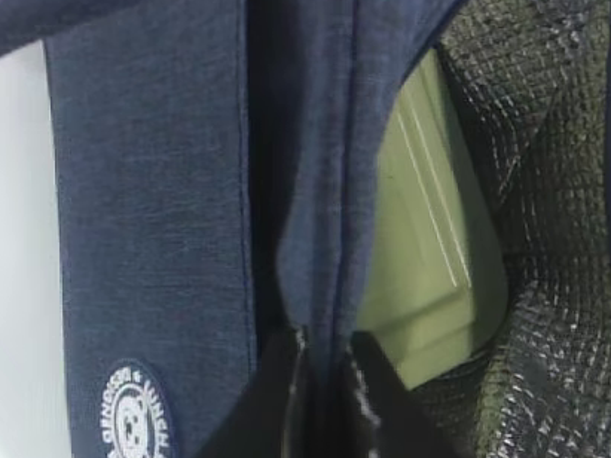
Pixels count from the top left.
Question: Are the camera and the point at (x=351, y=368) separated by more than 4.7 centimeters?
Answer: yes

